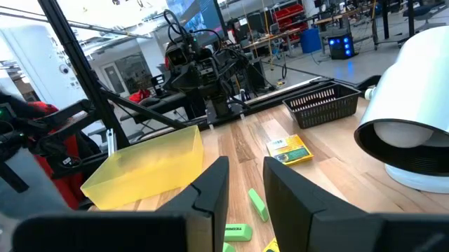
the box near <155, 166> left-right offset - 152 millimeters to the left.
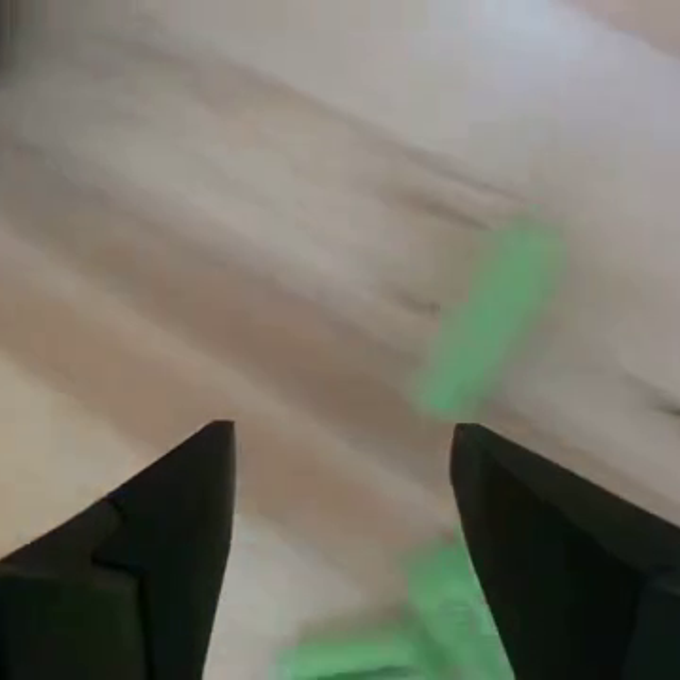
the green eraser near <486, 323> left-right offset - 46 millimeters to the right.
